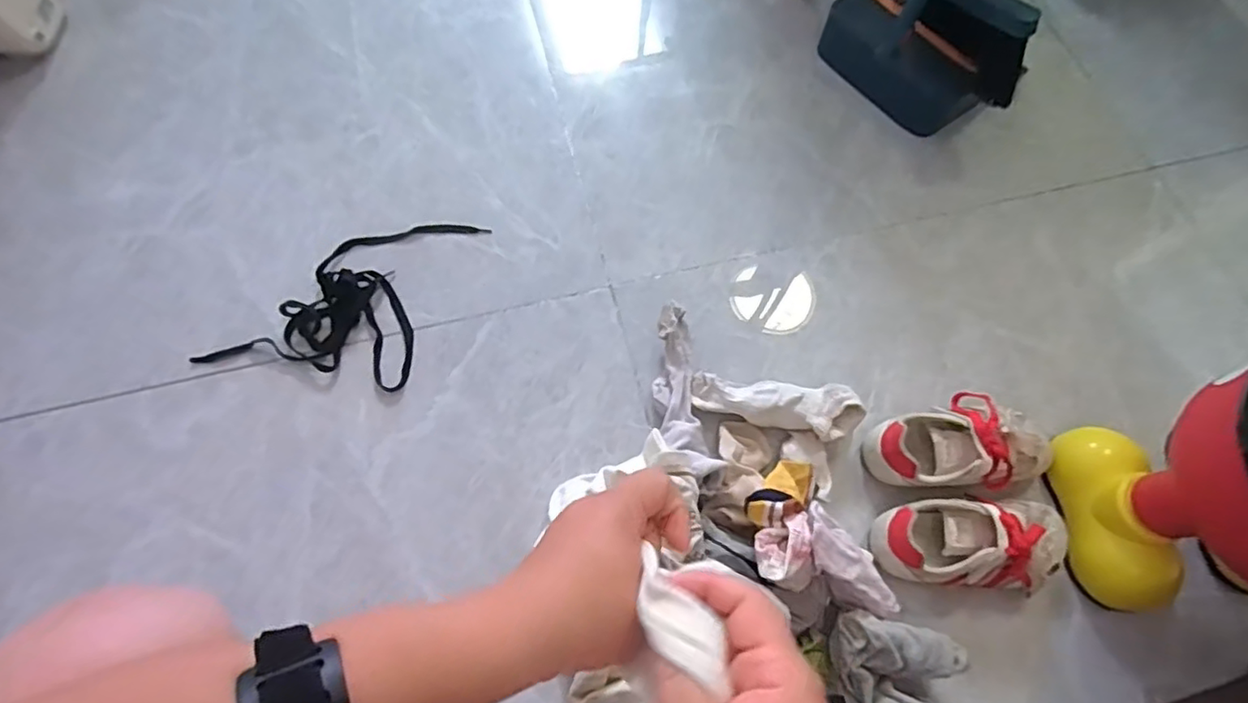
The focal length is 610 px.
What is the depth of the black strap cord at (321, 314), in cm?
76.2
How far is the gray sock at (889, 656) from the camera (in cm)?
59.8
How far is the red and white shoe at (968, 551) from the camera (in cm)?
64.2
